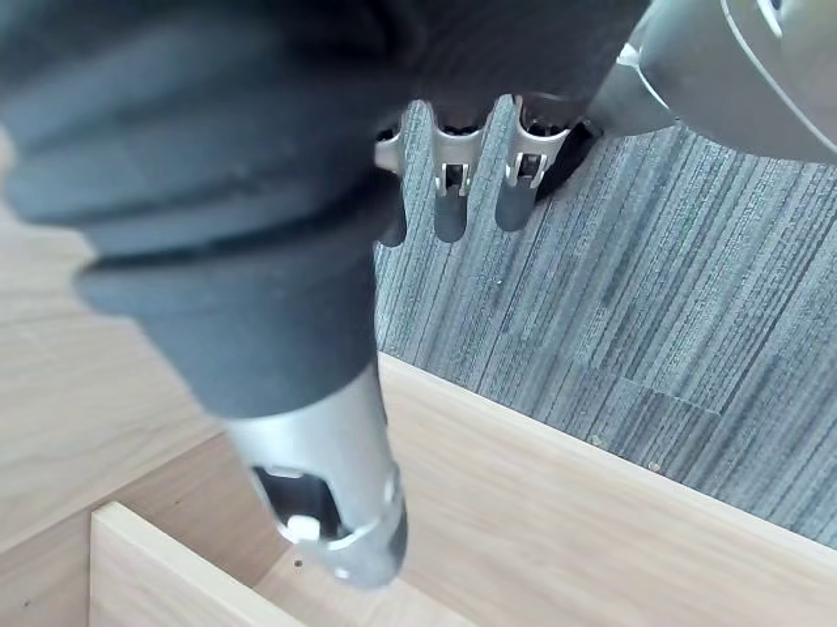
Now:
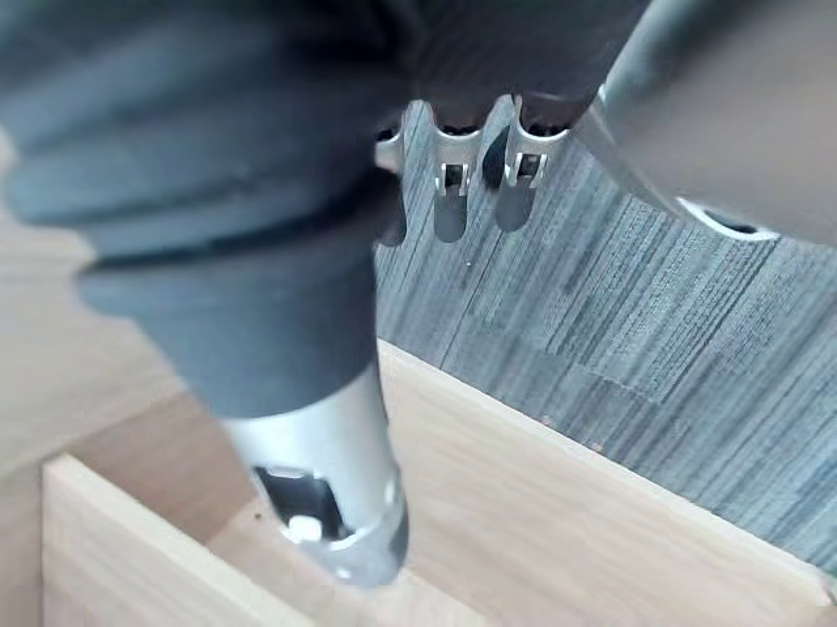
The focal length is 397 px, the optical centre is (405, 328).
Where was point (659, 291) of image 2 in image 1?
[705, 296]
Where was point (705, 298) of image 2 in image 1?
[755, 299]
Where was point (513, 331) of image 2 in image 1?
[551, 347]
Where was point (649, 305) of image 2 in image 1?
[695, 310]
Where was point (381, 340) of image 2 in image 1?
[411, 365]
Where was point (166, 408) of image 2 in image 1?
[209, 448]
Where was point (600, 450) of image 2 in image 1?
[659, 469]
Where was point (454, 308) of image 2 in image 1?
[487, 329]
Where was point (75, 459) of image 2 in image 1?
[122, 506]
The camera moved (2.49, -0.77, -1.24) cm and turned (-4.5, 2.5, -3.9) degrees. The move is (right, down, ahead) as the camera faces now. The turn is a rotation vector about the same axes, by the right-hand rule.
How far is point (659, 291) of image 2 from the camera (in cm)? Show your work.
Same point in image 1: (705, 296)
Lens distortion: small
Corrected for the turn = (705, 296) rotated by (4.5, -2.5, 3.9) degrees = (683, 285)
Shift in x = 683 - 659 = 24 px
Pixels from centre = 683 - 405 = 278 px
Depth = (focal length * move right - pixels from centre * move ahead) / shift = (397 * 2.49 - 278 * (-1.24)) / 24 = (988.53 - (-344.72)) / 24 = 1333.25 / 24 = 55.6 cm
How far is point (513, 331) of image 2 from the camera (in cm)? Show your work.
Same point in image 1: (551, 347)
Lens distortion: small
Corrected for the turn = (551, 347) rotated by (4.5, -2.5, 3.9) degrees = (531, 325)
Shift in x = 531 - 513 = 18 px
Pixels from centre = 531 - 405 = 126 px
Depth = (focal length * move right - pixels from centre * move ahead) / shift = (397 * 2.49 - 126 * (-1.24)) / 18 = (988.53 - (-156.24)) / 18 = 1144.77 / 18 = 63.6 cm
